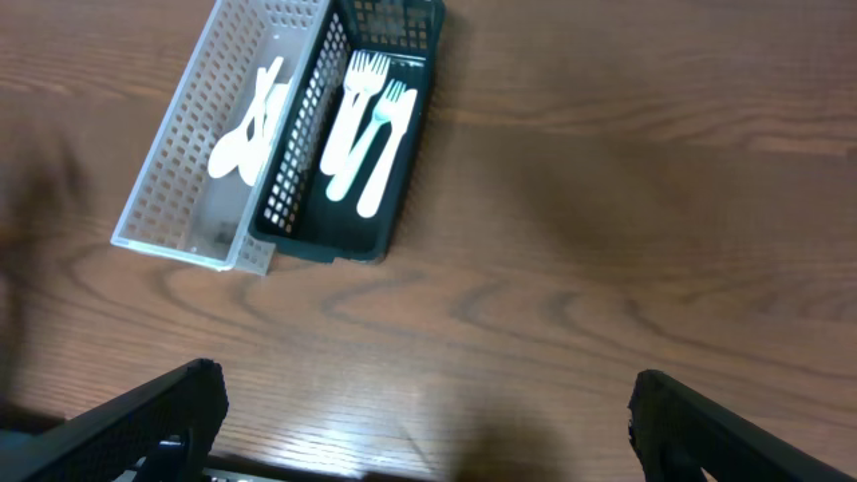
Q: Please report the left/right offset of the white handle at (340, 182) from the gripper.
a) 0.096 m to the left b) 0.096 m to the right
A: a) 0.096 m to the left
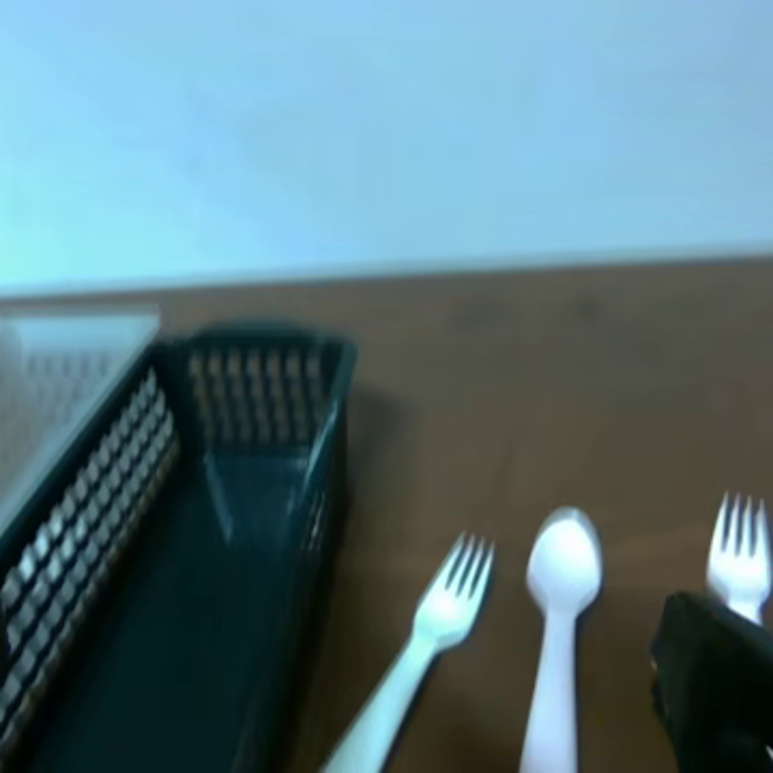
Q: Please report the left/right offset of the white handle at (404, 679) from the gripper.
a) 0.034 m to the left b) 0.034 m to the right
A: b) 0.034 m to the right
